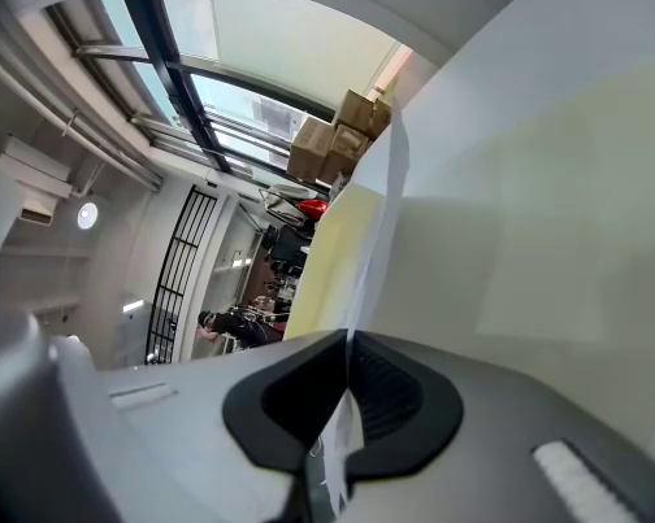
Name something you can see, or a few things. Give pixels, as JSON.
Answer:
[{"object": "sheet", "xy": [373, 232]}, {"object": "yellow lid", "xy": [555, 208]}]

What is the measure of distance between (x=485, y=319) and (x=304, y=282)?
1.115 ft

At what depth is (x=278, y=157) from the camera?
2.38 m

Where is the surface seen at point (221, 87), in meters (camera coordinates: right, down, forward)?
(-1.045, -1.562, 1.309)

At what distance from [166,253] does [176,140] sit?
9.011 ft

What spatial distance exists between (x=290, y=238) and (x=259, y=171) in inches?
60.00

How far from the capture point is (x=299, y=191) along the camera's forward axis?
9.745 ft

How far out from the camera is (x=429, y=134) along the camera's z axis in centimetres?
20.9

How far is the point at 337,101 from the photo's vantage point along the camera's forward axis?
1197 millimetres

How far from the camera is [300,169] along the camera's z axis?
0.93m

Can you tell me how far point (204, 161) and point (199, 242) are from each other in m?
2.00

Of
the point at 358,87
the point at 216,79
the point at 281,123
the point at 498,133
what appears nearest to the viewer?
the point at 498,133

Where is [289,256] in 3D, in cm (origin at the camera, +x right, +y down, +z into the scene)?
(-50.6, -6.4, 258.9)

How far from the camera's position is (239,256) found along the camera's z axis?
5920mm

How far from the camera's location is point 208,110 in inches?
67.81

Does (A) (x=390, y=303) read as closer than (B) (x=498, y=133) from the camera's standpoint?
No

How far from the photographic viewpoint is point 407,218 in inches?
8.85

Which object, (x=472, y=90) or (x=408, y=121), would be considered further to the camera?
(x=408, y=121)
